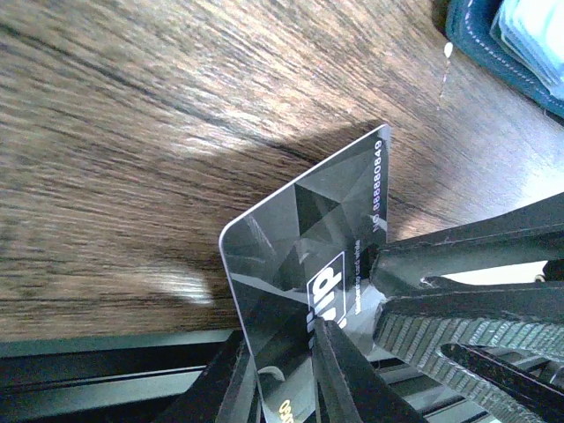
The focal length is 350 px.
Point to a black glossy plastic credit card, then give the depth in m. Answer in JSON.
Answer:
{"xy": [300, 220], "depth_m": 0.072}

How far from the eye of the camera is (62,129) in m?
0.049

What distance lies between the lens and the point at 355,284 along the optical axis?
0.099 meters

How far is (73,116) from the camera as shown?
0.162ft

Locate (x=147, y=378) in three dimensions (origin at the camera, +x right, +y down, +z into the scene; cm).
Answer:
(-3.2, 3.8, 7.8)

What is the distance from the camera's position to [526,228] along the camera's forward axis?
3.29 inches

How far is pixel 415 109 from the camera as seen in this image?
90 millimetres

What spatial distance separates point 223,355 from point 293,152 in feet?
0.147

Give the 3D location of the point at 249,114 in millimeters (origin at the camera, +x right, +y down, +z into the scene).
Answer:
(-7, -19, 65)

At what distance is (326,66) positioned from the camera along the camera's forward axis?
0.070 metres

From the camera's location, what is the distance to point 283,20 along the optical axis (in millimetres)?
61

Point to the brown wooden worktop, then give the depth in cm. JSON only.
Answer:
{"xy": [132, 132], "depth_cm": 5.5}

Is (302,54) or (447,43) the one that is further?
(447,43)

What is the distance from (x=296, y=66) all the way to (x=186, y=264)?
0.146 ft

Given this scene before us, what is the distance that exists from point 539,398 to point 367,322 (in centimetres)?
4.7

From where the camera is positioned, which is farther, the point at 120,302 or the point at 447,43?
the point at 447,43

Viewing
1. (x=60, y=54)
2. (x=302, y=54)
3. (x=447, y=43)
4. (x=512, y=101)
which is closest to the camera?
(x=60, y=54)

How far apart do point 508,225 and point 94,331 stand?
9.6cm

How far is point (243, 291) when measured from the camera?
0.218ft
